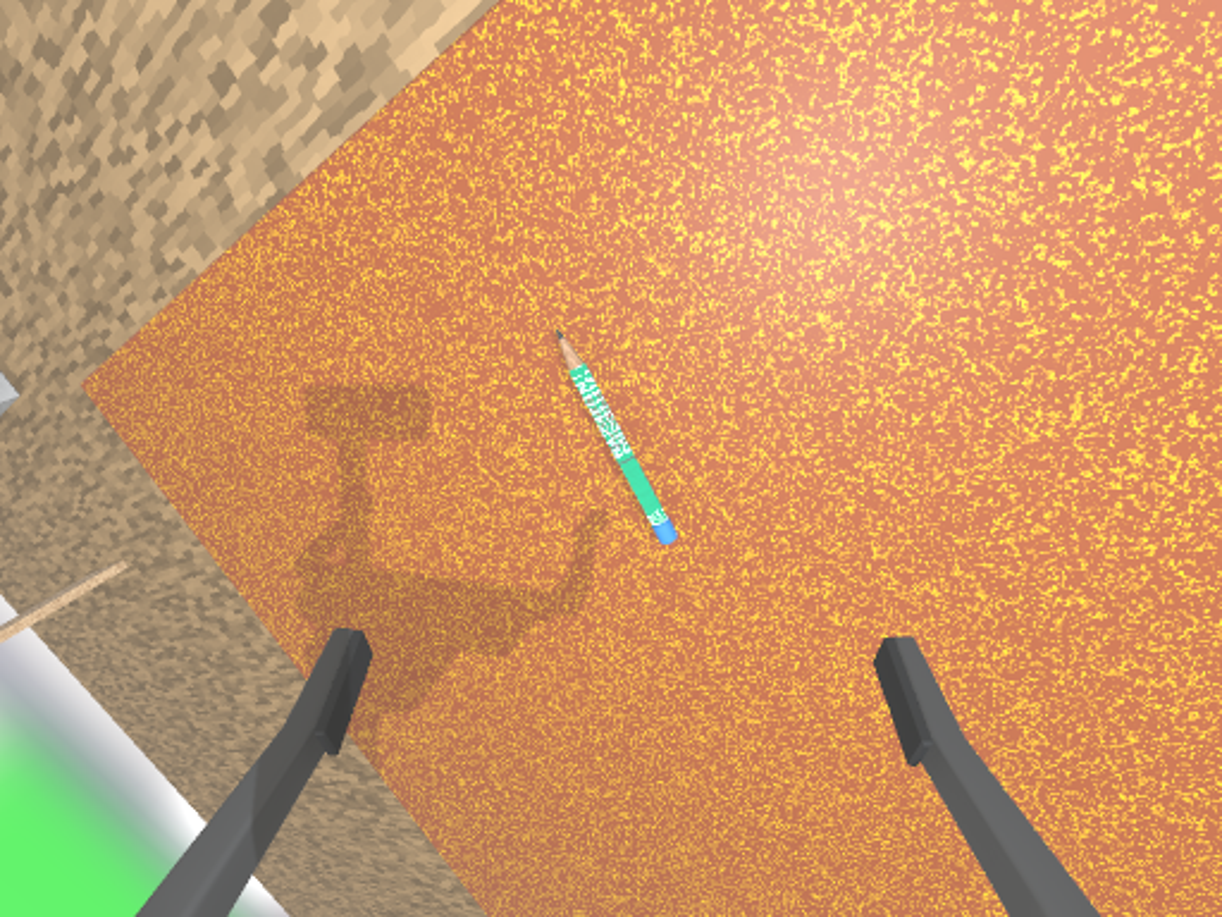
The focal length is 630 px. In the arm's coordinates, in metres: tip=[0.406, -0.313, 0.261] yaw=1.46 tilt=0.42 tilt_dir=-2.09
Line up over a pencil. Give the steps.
Pencil: at (616, 442)
Spot straight below the gripper: (773, 371)
Error right in the image ≈ -0.067 m
Error up in the image ≈ -0.044 m
Image right, in the arm's axes = (cos(yaw), sin(yaw)) = (cos(1.46), sin(1.46)) = (0.111, 0.994)
Image up, in the arm's axes = (-sin(yaw), cos(yaw)) = (-0.994, 0.111)
Move = error right × image right + error up × image up = -0.067 × (0.111, 0.994) + (-0.044) × (-0.994, 0.111) = (0.036, -0.071) m
New position = tip + move = (0.406, -0.313) + (0.036, -0.071) = (0.442, -0.384) m
Length of the move = √(0.036² + (-0.071)²) = 0.080 m
Lined up already (within 0.02 m)? 0.080 ≥ 0.02, so no
